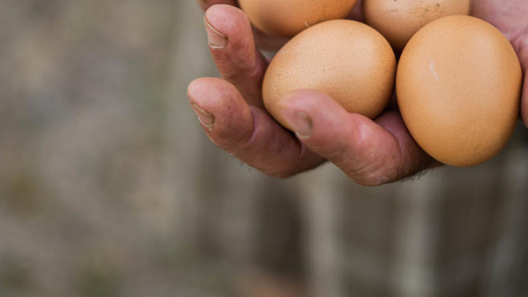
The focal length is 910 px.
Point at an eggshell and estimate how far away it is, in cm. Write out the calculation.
Location: (459, 89)
Opposite edges: (453, 17), (466, 164)
Apparent size = √((466 − 453)² + (164 − 17)²) = 148 px
True size ≈ 5.4 cm
Distance = focal length × true size ÷ apparent size = 910 × 5.4 ÷ 148 = 33.2 cm
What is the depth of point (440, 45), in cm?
34.0
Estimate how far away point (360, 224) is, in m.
0.495
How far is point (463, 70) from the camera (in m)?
0.334
